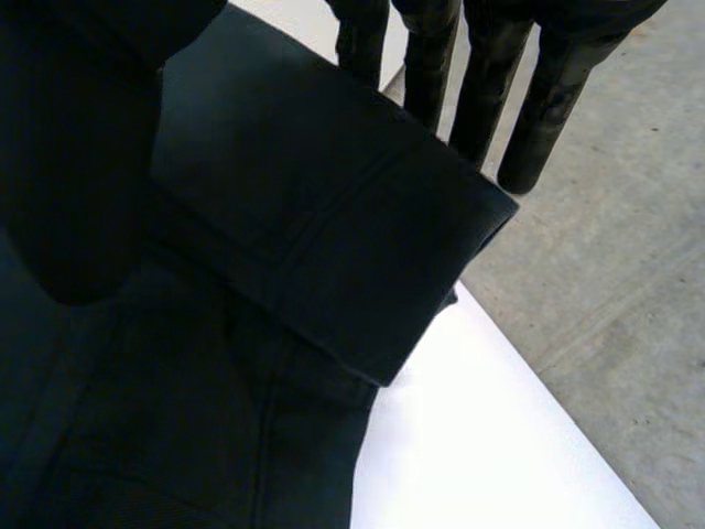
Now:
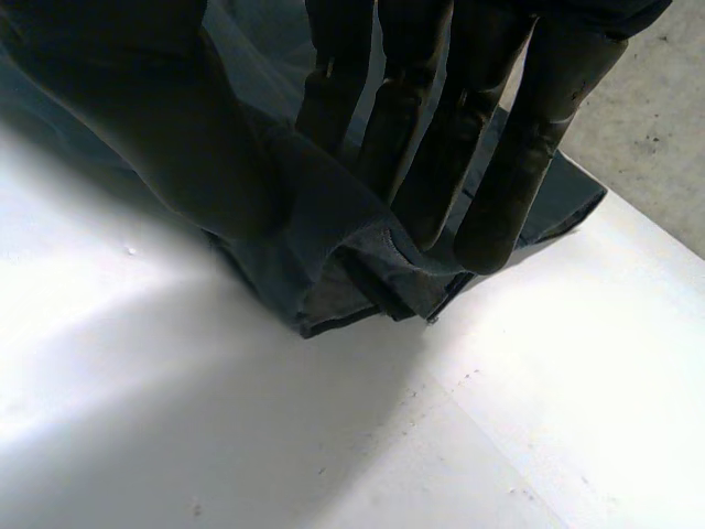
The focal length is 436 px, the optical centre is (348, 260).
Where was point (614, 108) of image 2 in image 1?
[682, 440]
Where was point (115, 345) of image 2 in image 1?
out of view
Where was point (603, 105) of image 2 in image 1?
[667, 430]
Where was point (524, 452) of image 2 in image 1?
out of view
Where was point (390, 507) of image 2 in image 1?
out of view
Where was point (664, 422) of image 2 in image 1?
out of view
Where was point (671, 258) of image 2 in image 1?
out of view
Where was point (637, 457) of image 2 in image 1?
out of view
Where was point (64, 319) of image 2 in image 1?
out of view
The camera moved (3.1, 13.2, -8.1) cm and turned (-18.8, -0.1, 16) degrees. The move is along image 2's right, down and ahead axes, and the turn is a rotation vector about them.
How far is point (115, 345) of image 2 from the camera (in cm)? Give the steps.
In image 1: out of view, so can't triangulate
Depth ≈ 12.8 cm
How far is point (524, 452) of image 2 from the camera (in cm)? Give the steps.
In image 1: out of view, so can't triangulate
Depth ≈ 16.9 cm
